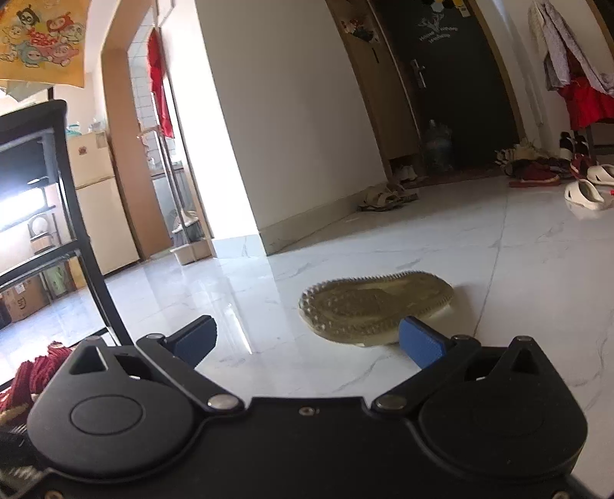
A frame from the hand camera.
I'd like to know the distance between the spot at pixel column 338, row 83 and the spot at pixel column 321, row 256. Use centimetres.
114.2
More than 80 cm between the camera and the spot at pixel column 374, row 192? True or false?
True.
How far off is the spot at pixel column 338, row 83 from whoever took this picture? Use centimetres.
139.4
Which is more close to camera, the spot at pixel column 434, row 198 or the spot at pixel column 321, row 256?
spot at pixel column 321, row 256
